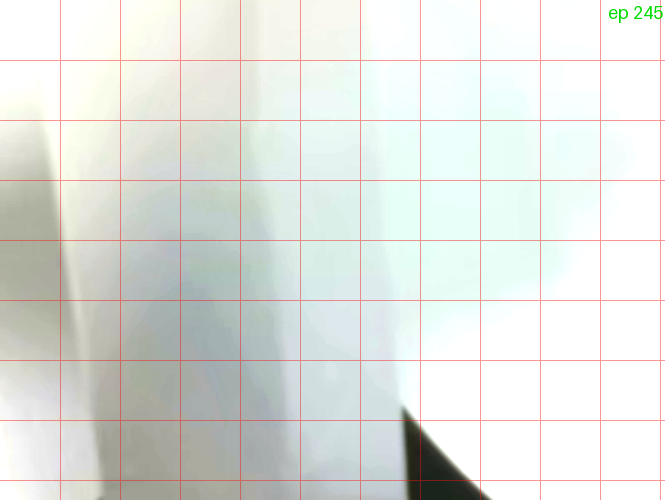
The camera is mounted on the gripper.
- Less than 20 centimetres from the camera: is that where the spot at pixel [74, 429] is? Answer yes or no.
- Yes
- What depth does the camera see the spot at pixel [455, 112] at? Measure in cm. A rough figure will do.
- 16 centimetres
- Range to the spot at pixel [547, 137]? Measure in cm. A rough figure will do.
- 16 centimetres
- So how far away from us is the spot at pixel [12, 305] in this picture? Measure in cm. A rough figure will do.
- 16 centimetres
